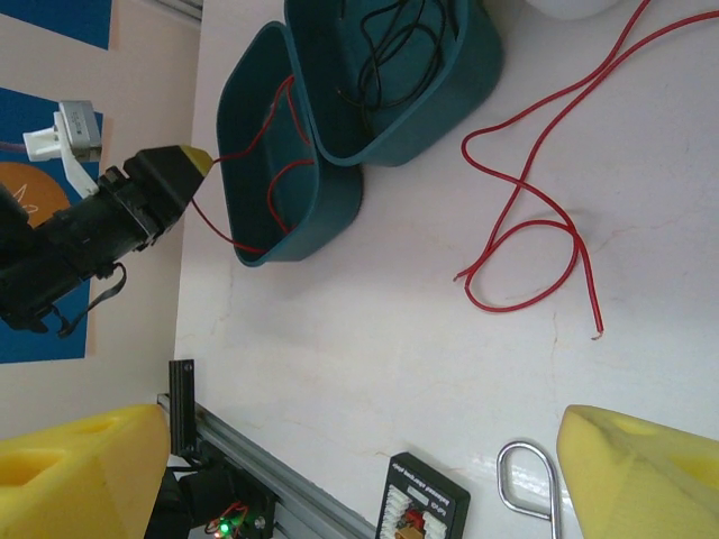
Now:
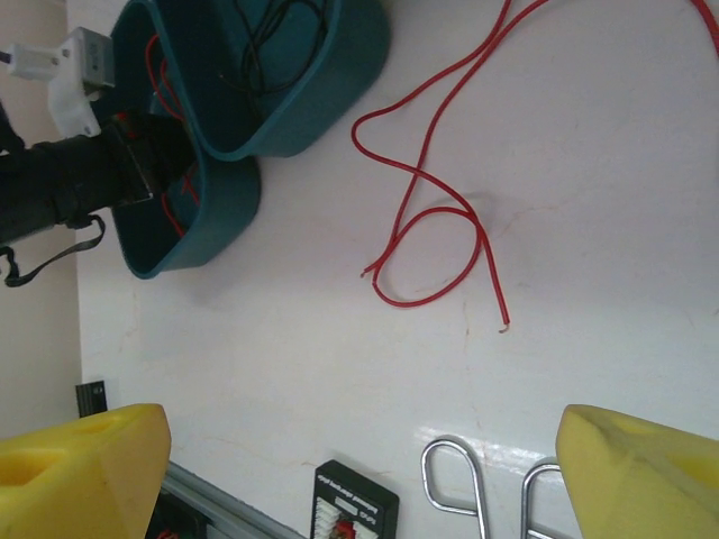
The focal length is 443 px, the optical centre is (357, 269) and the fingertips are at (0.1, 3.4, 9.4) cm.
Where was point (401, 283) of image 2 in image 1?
[493, 289]
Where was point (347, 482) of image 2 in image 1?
[421, 473]
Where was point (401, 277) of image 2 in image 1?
[493, 284]
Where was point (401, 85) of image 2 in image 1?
[509, 106]
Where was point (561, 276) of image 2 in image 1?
[658, 293]
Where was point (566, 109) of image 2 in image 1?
[677, 134]
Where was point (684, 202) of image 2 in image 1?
out of view
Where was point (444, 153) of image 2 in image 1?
[548, 170]
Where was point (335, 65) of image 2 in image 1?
[453, 84]
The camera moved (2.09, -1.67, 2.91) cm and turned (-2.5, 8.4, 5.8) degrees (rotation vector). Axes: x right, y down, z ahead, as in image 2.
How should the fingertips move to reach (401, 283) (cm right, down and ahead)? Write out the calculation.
In image 1: (493, 289)
Lens distortion: small
Without the rotation = (493, 289) rotated by (2.5, -8.4, -5.8) degrees = (425, 259)
Parallax in x = 425 - 401 = 24 px
Pixels from centre = 425 - 357 = 68 px
Depth = (focal length × move right - pixels from centre × move ahead) / parallax = (443 × 2.09 - 68 × 2.91) / 24 = (925.87 - 197.88) / 24 = 727.99 / 24 = 30.3 cm
Right of the camera = (x - centre x) × depth / focal length = (401 - 357) × 30.3 / 443 = 3.0 cm
Down from the camera = (y - centre y) × depth / focal length = (283 - 269) × 30.3 / 443 = 1.0 cm
From the fingertips = (right, down, depth) - fingertips = (3.0, 1.0, 30.3) - (0.1, 3.4, 9.4) = (2.9, -2.4, 20.9) cm
Between the fingers? no
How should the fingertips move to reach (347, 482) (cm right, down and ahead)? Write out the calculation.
In image 1: (421, 473)
Lens distortion: small
Without the rotation = (421, 473) rotated by (2.5, -8.4, -5.8) degrees = (374, 444)
Parallax in y = 444 - 482 = -38 px
Pixels from centre = 444 - 269 = 175 px
Depth = (focal length × move down - pixels from centre × move ahead) / parallax = (443 × (-1.67) - 175 × 2.91) / (-38) = (-739.81 - 509.25) / (-38) = -1249.06 / (-38) = 32.9 cm
Right of the camera = (x - centre x) × depth / focal length = (347 - 357) × 32.9 / 443 = -0.7 cm
Down from the camera = (y - centre y) × depth / focal length = (482 - 269) × 32.9 / 443 = 15.8 cm
From the fingertips = (right, down, depth) - fingertips = (-0.7, 15.8, 32.9) - (0.1, 3.4, 9.4) = (-0.8, 12.4, 23.5) cm
Between the fingers? no
